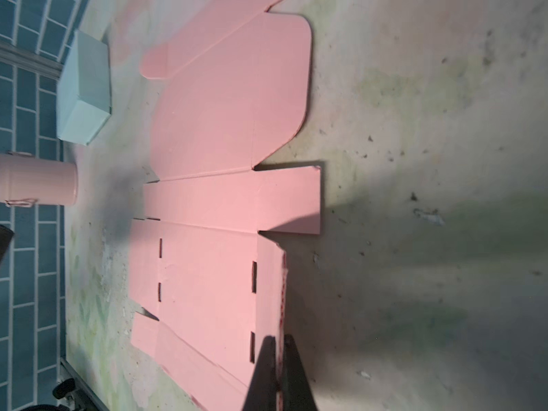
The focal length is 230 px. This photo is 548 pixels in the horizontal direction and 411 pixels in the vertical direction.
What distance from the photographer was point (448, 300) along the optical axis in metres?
0.093

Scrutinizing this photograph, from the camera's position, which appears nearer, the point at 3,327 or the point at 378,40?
the point at 378,40

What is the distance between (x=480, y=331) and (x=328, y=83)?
12.9 centimetres

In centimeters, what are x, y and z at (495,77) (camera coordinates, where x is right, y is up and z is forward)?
(8.4, 4.5, 8.9)

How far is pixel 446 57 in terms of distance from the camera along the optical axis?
9.9 centimetres

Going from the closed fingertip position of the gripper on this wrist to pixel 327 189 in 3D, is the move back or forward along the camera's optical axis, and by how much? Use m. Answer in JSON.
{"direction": "forward", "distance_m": 0.038}

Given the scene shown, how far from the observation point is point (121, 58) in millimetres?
354

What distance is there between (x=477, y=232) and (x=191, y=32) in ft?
0.867

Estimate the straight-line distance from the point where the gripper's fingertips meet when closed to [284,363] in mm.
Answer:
18

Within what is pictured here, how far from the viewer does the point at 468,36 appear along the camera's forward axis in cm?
9.5

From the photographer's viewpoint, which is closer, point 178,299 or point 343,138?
point 343,138

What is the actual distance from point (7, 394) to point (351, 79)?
88.6 centimetres

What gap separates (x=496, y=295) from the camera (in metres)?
0.085

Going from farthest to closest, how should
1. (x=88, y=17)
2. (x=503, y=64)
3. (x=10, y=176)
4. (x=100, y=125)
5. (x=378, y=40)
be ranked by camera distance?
(x=88, y=17) → (x=10, y=176) → (x=100, y=125) → (x=378, y=40) → (x=503, y=64)

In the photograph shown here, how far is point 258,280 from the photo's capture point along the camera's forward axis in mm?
154

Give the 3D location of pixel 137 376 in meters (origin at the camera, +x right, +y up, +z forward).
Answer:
(-0.172, -0.202, 0.285)

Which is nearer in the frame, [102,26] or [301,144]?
[301,144]

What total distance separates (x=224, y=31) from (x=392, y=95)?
0.150m

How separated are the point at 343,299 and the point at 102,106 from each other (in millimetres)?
433

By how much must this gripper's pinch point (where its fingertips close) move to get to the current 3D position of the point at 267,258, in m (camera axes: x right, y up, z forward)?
(-0.004, 0.022, 0.056)

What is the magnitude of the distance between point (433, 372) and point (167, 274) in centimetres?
22.9

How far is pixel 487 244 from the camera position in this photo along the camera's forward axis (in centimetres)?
8.7

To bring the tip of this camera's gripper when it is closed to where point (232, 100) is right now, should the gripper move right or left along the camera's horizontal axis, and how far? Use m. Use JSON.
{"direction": "left", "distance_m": 0.031}

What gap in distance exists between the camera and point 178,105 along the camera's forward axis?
9.36 inches

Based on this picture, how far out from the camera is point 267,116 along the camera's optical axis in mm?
158

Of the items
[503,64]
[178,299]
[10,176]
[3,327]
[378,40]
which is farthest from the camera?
[3,327]

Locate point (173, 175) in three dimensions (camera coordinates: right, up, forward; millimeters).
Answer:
(-102, 28, 237)
